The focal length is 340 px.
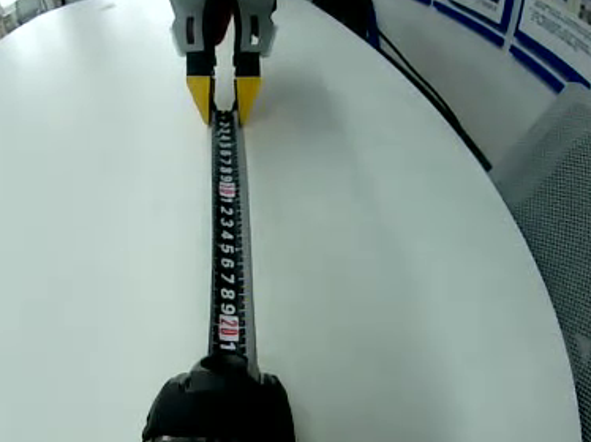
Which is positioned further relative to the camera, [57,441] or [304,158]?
[304,158]

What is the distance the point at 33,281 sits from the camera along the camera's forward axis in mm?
170

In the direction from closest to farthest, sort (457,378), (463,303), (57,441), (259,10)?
(57,441), (457,378), (463,303), (259,10)

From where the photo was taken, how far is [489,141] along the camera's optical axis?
1.626 m

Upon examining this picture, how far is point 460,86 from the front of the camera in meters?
1.770

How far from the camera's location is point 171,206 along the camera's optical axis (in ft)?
0.733

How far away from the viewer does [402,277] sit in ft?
0.680

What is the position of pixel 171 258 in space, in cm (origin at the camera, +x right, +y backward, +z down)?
(-7.6, -19.5, 2.2)

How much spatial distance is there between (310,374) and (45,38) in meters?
1.003

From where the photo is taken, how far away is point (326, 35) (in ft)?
1.766

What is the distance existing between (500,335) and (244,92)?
0.269 m

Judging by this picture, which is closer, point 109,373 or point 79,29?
point 109,373

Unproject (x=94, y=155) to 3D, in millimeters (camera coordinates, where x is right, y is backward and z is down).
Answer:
(-174, -259, -68)

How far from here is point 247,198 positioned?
23.3 centimetres

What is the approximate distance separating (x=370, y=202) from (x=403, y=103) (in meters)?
0.200

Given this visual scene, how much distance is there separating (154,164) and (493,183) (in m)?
0.322

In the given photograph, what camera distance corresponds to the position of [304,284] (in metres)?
0.194

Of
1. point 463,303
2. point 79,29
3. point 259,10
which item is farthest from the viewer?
point 79,29

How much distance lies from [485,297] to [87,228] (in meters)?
0.286

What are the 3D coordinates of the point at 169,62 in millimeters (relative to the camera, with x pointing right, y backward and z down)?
(-157, -407, -229)

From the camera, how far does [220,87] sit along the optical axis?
0.351 metres

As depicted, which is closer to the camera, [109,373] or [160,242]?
[109,373]

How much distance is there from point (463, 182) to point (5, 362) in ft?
1.270
